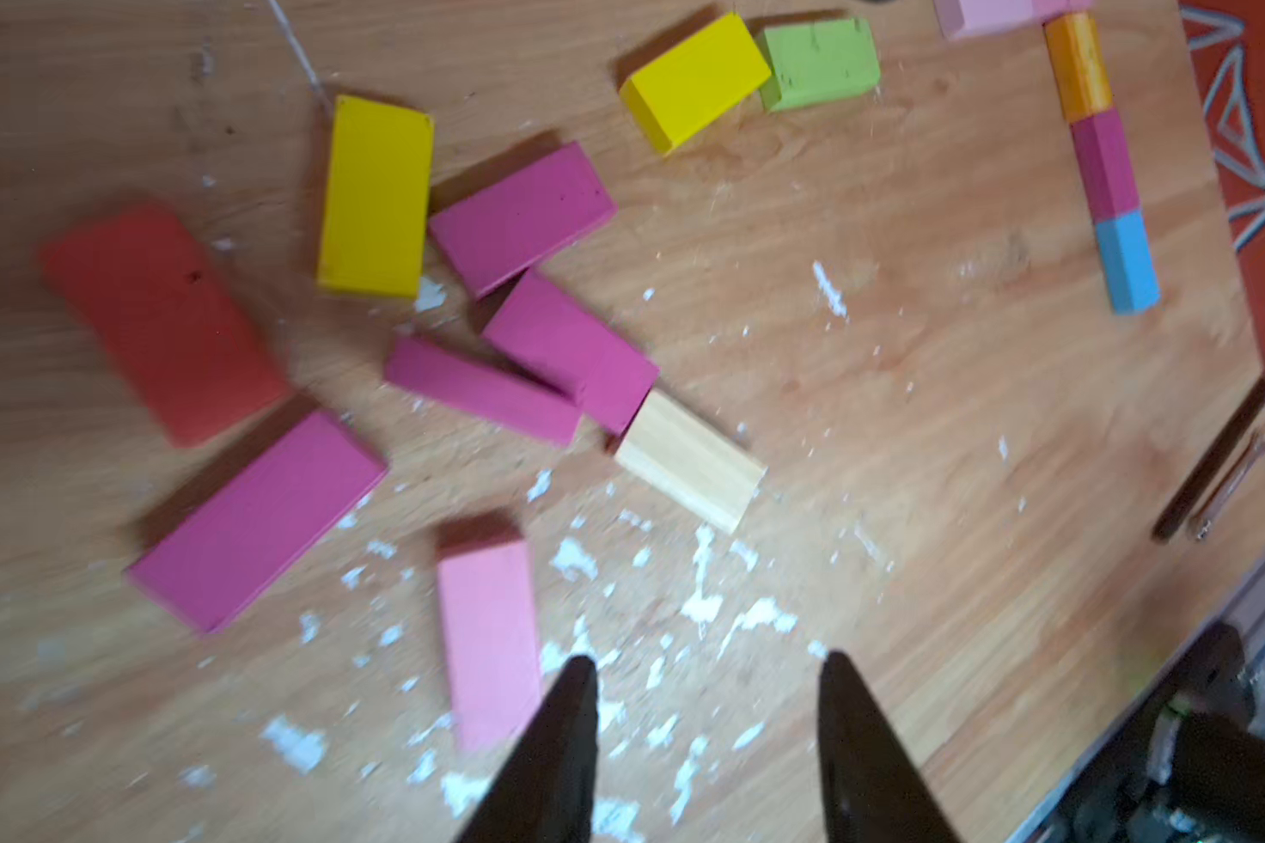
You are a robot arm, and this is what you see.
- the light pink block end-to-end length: 61 mm
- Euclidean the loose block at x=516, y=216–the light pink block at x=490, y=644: 136 mm
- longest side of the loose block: 60 mm
